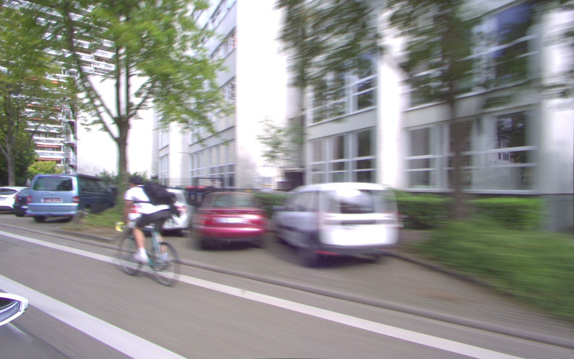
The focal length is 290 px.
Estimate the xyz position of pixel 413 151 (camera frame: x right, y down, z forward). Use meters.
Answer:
(6.26, -1.59, 14.54)

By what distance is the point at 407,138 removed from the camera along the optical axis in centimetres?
1421

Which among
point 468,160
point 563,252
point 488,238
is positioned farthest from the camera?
point 468,160

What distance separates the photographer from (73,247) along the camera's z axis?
7.32 metres

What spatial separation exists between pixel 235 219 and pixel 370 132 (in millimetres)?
10722

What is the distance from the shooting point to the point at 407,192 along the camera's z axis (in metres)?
14.0

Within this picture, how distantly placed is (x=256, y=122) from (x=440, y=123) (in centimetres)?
1021

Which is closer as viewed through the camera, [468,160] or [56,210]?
[468,160]

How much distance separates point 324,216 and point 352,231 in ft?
1.87

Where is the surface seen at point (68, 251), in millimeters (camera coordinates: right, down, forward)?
(-5138, 1500, 6888)

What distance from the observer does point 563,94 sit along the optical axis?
6.87 meters

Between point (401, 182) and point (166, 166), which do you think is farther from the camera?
point (166, 166)

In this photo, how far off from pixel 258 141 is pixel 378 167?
795 cm

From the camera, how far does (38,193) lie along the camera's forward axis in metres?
11.7

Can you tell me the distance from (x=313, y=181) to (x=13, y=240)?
13.8 meters

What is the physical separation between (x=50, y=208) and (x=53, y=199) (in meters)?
0.56

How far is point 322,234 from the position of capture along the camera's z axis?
521 cm

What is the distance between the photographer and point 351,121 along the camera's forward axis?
49.1 ft

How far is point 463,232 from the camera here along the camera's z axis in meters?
5.95

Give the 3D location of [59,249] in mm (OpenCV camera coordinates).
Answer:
(-5506, 1489, 7091)

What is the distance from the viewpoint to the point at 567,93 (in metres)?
6.80

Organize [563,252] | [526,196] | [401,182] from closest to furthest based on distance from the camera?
[563,252], [526,196], [401,182]

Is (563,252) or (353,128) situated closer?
(563,252)
